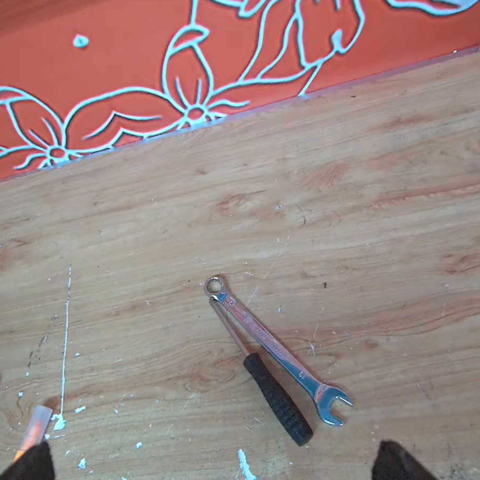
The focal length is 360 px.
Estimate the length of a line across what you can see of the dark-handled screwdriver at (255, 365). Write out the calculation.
Real span ~ 14.2 cm
Edge pixels: (212, 300), (307, 442)
Apparent span = sqrt((307 - 212)**2 + (442 - 300)**2) = 171 px
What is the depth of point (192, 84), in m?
0.511
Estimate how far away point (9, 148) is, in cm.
57.0
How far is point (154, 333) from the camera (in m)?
0.350
